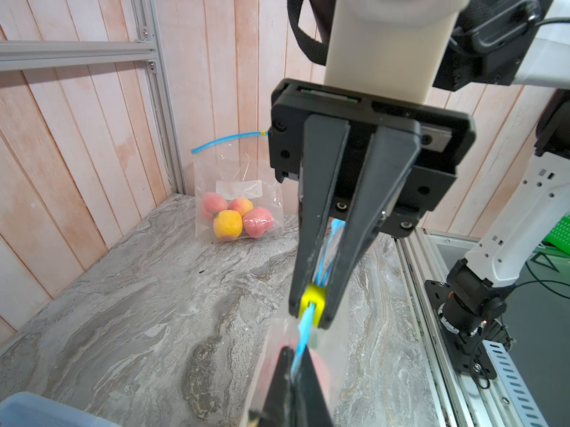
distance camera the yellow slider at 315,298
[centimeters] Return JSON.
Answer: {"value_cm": 9.7}
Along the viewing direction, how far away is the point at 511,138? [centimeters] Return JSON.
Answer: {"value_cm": 56.5}
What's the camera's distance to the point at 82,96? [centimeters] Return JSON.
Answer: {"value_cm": 47.5}
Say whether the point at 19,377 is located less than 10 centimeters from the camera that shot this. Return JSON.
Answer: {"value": false}
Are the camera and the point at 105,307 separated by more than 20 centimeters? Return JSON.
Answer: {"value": true}
